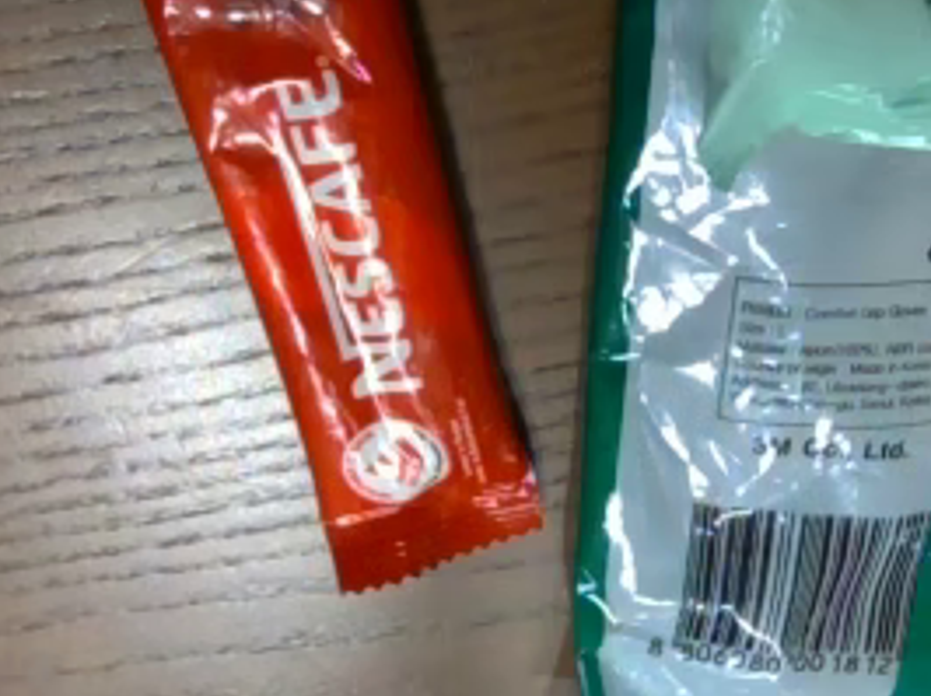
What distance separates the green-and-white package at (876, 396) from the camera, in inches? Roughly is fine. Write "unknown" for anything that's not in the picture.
Depth: 6 inches.
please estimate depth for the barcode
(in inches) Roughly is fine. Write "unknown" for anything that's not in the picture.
Close to 7 inches.
